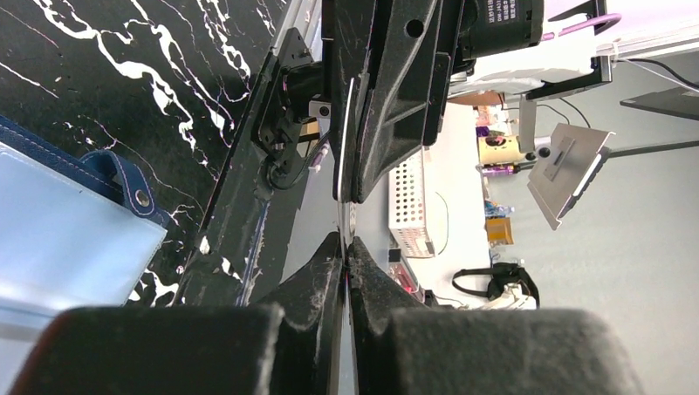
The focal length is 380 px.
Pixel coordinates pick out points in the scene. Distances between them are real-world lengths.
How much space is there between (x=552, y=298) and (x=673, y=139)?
166.7 cm

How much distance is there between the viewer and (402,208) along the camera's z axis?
0.81 meters

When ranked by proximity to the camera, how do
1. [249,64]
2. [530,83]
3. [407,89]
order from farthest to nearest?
[530,83] → [249,64] → [407,89]

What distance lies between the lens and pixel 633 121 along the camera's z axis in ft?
10.27

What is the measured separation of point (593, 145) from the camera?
71.2 cm

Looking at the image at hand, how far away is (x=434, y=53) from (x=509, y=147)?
111.26 inches

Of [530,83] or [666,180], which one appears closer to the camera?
[530,83]

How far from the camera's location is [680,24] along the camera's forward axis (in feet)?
2.33

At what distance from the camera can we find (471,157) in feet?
8.36

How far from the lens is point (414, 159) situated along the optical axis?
2.802ft

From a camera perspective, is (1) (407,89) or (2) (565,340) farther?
(1) (407,89)

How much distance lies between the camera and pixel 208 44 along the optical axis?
0.33 m

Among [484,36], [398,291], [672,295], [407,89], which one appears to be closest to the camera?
[398,291]

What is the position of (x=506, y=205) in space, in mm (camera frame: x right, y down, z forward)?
(1300, 64, 3110)

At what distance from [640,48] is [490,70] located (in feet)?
1.95

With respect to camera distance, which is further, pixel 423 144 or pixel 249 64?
pixel 249 64

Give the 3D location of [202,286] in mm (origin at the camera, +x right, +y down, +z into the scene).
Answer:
(-116, 70, 297)

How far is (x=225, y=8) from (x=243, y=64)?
0.05 meters

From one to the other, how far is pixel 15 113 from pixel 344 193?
17.6 centimetres

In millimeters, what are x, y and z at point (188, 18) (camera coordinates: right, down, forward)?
(-135, -149, 312)

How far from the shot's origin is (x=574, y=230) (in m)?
2.99

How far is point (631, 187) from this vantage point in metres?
3.00

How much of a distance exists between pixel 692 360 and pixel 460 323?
11.789ft
